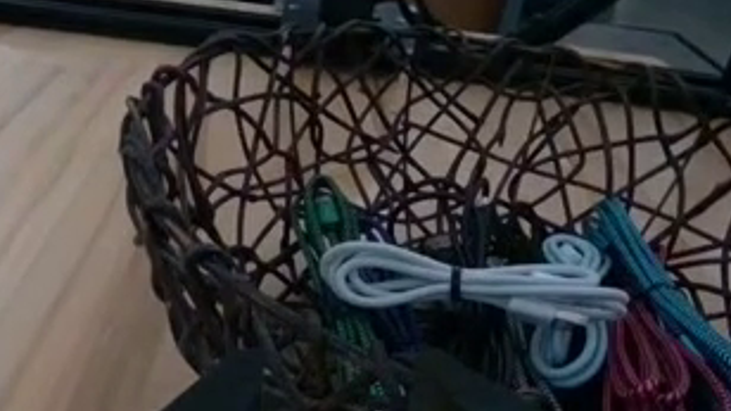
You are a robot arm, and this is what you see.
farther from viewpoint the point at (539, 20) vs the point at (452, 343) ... point at (539, 20)
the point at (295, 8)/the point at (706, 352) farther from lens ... point at (295, 8)
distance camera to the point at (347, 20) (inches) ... 27.5
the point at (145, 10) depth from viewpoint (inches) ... 28.8
